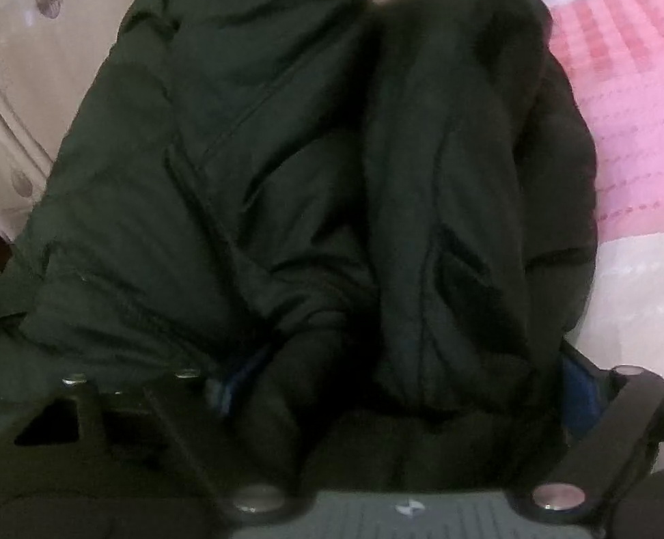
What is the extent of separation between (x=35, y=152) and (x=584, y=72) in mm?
961

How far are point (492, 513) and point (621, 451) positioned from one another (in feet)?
0.072

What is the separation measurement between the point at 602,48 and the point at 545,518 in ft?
1.023

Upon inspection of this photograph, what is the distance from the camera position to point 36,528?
0.165 feet

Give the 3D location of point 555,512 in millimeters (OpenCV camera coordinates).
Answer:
(26, 30, 52)

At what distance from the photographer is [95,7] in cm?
64.4

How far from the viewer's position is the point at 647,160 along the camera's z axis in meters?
0.177

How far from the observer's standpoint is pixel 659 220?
0.153m

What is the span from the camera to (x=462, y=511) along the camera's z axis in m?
0.056

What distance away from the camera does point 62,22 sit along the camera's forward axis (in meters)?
0.687

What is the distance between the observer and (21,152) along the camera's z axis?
86.9 cm

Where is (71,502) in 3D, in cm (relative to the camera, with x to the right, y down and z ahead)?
(-3.6, 3.1, 5.6)

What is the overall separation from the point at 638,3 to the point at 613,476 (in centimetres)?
38.0

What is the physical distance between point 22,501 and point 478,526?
2.33 inches

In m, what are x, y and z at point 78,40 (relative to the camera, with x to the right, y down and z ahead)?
(-0.434, -0.359, 0.705)

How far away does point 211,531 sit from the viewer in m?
0.055

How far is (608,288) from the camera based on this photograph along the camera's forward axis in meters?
0.146
